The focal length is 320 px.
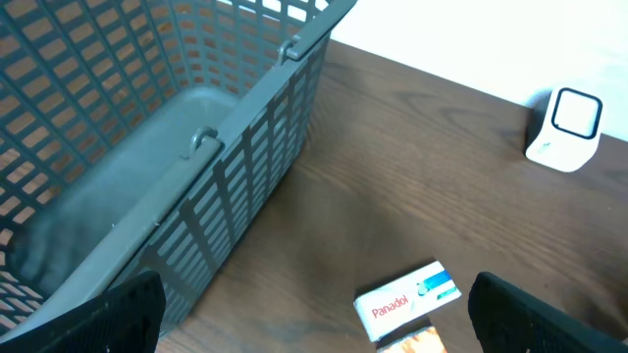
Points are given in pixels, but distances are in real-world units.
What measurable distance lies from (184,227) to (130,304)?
0.14 metres

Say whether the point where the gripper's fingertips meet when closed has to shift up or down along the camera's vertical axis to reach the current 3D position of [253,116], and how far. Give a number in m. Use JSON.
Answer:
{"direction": "up", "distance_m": 0.072}

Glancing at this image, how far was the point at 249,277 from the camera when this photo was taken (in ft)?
1.36

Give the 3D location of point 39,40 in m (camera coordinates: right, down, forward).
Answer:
(-0.276, -0.136, 0.315)

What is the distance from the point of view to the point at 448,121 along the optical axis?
0.60m

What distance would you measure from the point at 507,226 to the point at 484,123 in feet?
0.71

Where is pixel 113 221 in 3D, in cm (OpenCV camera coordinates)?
(-26.3, 5.8, 41.0)

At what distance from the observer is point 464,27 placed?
1.907 feet

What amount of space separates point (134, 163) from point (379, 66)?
496mm

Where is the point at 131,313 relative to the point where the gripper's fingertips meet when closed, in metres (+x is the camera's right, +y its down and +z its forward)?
(-0.045, 0.001, -0.016)

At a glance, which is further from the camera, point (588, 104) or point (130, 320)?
point (588, 104)

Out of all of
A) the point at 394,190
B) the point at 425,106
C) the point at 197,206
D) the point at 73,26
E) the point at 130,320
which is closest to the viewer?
the point at 130,320

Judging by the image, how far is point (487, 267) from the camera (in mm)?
448

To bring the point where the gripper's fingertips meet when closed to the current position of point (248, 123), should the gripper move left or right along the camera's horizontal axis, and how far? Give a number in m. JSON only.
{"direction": "left", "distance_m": 0.041}

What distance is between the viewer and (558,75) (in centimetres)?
57.2

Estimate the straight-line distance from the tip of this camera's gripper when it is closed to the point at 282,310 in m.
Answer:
0.33

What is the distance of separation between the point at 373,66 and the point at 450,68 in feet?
0.52

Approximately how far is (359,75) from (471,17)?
22.1 centimetres

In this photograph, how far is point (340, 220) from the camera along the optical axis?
0.47m

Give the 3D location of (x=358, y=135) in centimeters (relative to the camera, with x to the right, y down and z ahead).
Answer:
(7.4, -7.1, 55.9)

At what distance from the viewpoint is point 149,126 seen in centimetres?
48.9

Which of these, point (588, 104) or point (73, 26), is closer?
point (73, 26)

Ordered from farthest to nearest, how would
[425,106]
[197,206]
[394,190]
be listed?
[425,106] > [394,190] > [197,206]

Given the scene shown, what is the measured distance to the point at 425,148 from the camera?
0.56m

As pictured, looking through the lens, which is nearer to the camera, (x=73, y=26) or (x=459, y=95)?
(x=73, y=26)

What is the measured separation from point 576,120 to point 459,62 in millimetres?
226

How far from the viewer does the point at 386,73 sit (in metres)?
0.66
